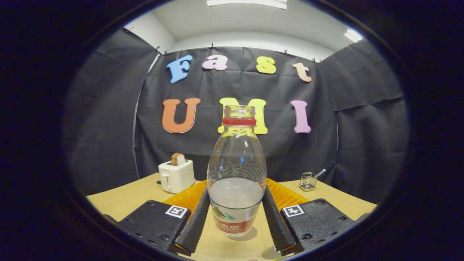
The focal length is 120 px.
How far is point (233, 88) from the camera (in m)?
0.859
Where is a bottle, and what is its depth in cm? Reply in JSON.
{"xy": [236, 176], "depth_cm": 9.6}
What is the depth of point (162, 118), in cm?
78.9
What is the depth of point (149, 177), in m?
0.605
